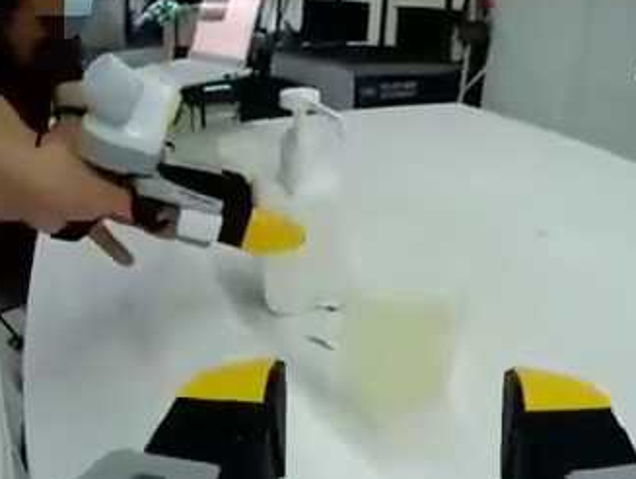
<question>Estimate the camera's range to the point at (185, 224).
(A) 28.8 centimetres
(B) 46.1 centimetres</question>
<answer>A</answer>
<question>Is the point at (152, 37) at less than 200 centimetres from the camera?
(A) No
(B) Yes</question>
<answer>A</answer>
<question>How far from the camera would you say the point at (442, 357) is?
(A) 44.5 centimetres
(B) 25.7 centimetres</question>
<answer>B</answer>
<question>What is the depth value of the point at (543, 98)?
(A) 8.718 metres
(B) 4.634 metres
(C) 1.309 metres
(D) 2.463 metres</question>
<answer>D</answer>
